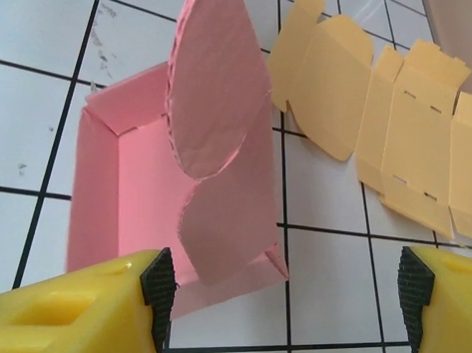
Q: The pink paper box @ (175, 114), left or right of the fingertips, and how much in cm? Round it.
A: Left: 3 centimetres.
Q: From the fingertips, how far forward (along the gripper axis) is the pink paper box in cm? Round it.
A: Roughly 3 centimetres.
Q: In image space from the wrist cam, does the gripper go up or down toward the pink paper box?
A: Up.
